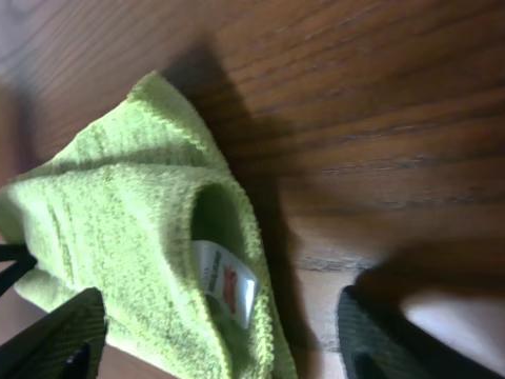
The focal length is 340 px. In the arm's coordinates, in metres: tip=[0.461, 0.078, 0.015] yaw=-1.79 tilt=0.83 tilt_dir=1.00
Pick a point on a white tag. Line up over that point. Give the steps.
White tag: at (226, 278)
Spot straight below the gripper: (249, 297)
Gap right in the picture ≈ -0.008 m
Gap up in the picture ≈ 0.004 m
Picture right, in the arm's axes = (cos(yaw), sin(yaw)) = (cos(-1.79), sin(-1.79)) = (-0.217, -0.976)
Picture up, in the arm's axes = (-sin(yaw), cos(yaw)) = (0.976, -0.217)
Move = gap right × picture right + gap up × picture up = -0.008 × (-0.217, -0.976) + 0.004 × (0.976, -0.217) = (0.006, 0.007) m
New position = tip + move = (0.461, 0.078) + (0.006, 0.007) = (0.467, 0.085) m
Distance to move = √(0.006² + 0.007²) = 0.009 m
Lined up to begin with (within 0.02 m)? 0.009 < 0.02, so yes
